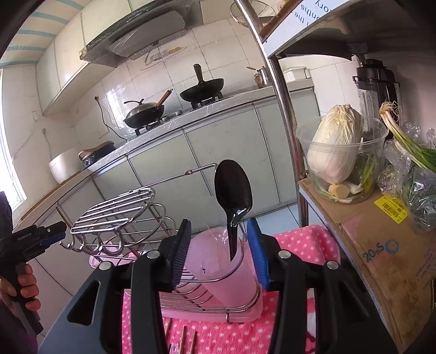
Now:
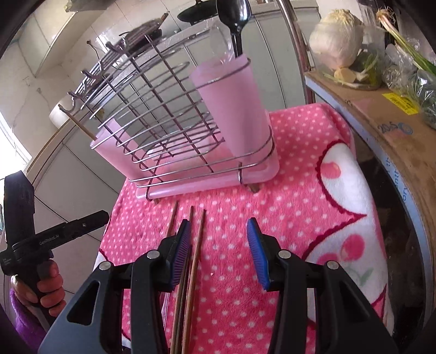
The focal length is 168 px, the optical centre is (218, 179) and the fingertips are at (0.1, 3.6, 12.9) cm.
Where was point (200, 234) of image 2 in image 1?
[192, 349]
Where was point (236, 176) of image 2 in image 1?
[224, 316]
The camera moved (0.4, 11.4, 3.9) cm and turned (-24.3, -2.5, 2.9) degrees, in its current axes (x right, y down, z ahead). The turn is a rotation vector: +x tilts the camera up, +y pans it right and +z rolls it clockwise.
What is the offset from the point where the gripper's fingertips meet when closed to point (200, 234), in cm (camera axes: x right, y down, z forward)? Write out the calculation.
In image 1: (192, 349)
Lens distortion: too large to triangulate
Depth: about 22.6 cm
Right of the camera: about -2.6 cm
Down from the camera: about 7.6 cm
From the fingertips = (right, down, depth) - fingertips = (-2.6, 7.6, 22.6) - (0.1, 3.6, 12.9) = (-2.7, 4.0, 9.7) cm
Would closing now pinch that exact spot? no
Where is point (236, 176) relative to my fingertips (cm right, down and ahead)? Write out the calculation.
In image 1: (224, 316)
Lens distortion: too large to triangulate
Depth: about 21.8 cm
Right of the camera = (x - centre x) * depth / focal length = (236 - 218) * 21.8 / 168 = 2.3 cm
Down from the camera = (y - centre y) * depth / focal length = (176 - 179) * 21.8 / 168 = -0.4 cm
From the fingertips = (right, down, depth) - fingertips = (2.3, -0.4, 21.8) - (0.1, 3.6, 12.9) = (2.2, -4.0, 8.9) cm
Would closing now pinch that exact spot? no
